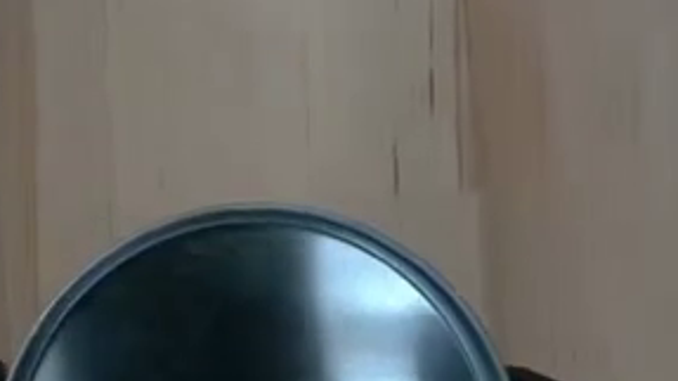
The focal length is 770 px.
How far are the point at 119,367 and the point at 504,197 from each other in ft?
0.423

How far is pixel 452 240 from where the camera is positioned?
19.7cm

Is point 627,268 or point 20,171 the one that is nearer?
point 20,171

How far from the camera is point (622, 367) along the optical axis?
20.1 cm

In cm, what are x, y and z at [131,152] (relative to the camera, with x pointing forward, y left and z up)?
(18.5, 5.1, 0.9)

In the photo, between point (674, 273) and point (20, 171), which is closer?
point (20, 171)

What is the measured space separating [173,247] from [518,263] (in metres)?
0.121

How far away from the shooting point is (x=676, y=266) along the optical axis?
0.207 metres

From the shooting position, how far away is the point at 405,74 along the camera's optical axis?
0.201 meters

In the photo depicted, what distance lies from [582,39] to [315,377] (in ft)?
0.469

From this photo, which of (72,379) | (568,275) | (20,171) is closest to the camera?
(72,379)

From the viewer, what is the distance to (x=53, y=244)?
0.178 meters

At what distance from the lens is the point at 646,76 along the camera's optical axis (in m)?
0.213

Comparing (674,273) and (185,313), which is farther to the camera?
(674,273)

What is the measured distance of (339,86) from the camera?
0.197m

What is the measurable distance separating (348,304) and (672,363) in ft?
0.440

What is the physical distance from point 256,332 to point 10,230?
10.5 cm

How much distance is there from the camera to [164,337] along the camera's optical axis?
3.76 inches

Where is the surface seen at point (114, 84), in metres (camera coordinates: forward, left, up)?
(0.186, 0.055, 0.026)

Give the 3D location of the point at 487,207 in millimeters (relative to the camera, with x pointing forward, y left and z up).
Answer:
(200, -36, -5)

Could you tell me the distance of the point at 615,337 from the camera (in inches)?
7.95

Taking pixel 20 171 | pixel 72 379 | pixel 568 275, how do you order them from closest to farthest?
pixel 72 379 < pixel 20 171 < pixel 568 275

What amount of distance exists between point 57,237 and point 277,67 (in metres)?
0.069
